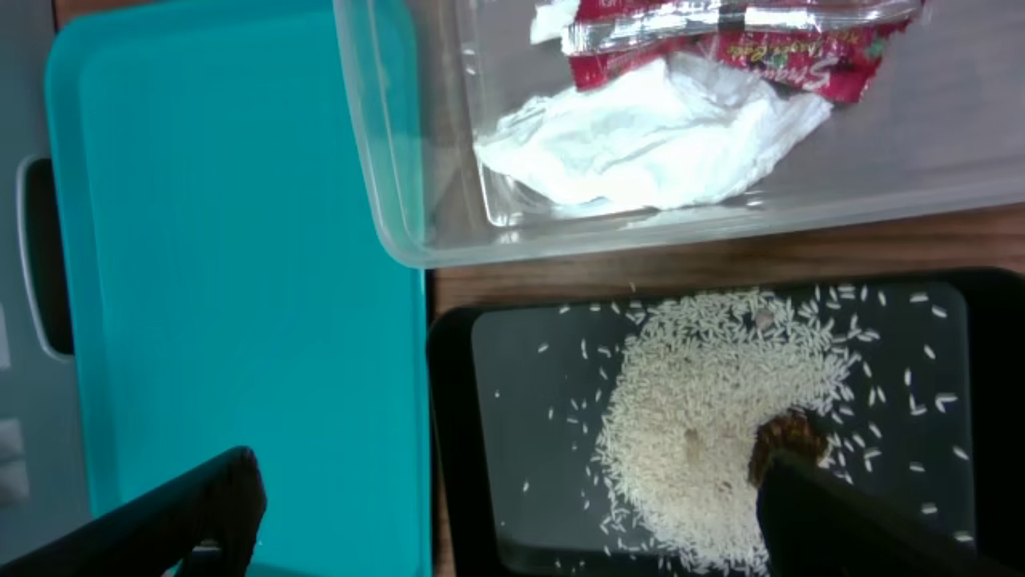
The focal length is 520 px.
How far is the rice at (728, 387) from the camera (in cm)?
29.1
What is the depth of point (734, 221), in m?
0.25
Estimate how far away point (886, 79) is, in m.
0.23
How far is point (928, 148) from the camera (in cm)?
23.1
